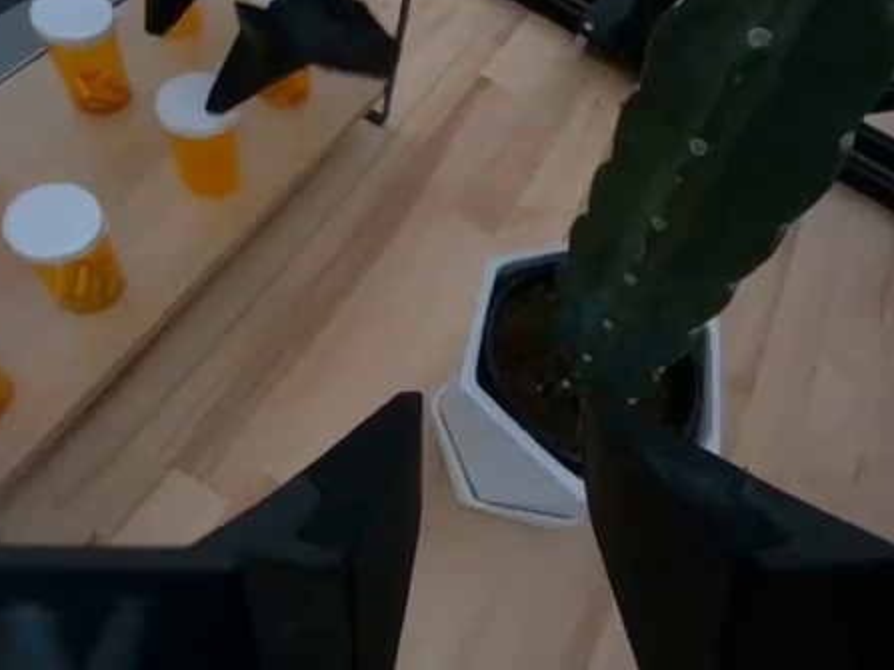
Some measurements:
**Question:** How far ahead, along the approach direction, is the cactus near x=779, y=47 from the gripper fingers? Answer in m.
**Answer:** 0.073 metres.

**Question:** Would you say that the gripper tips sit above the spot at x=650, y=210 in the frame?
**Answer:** No.

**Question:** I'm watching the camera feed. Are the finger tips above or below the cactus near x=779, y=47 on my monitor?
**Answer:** Below.

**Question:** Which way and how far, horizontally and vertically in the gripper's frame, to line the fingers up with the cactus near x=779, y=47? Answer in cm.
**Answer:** 6.9 centimetres right / 6.3 centimetres up.

